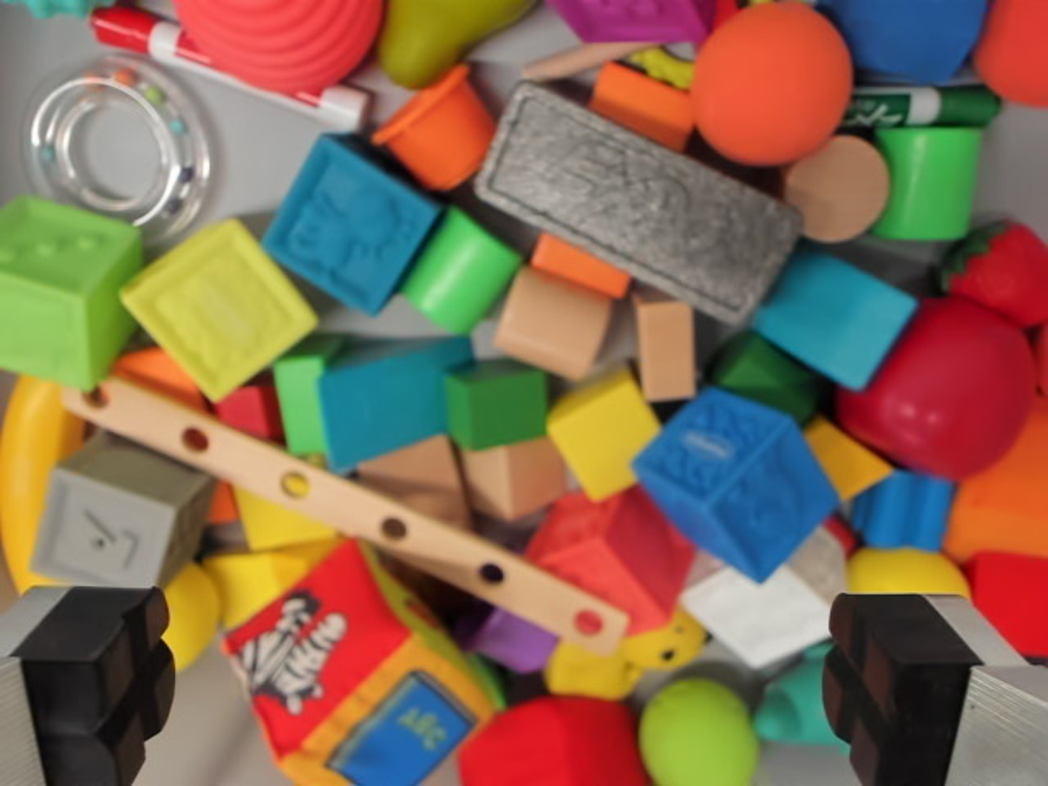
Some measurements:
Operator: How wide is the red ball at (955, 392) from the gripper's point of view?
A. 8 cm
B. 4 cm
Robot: A
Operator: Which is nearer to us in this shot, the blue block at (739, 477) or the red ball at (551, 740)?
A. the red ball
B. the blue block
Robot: B
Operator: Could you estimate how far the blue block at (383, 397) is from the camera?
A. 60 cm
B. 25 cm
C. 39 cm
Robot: C
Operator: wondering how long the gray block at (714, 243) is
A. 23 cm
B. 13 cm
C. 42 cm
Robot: B
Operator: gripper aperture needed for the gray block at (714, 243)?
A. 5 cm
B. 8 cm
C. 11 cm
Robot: A
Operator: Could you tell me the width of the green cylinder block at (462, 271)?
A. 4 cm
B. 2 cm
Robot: A
